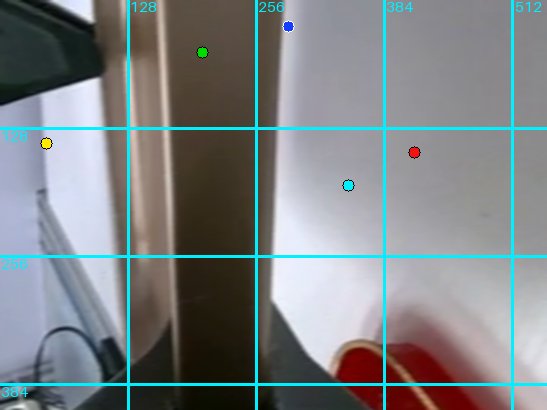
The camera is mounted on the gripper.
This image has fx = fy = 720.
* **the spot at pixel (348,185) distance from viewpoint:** 279mm.
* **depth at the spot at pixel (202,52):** 65mm.
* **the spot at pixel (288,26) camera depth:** 291mm.
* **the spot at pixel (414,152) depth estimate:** 243mm.
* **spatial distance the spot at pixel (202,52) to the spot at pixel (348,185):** 217mm.
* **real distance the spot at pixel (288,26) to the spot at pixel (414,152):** 84mm.
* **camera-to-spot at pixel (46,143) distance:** 708mm.
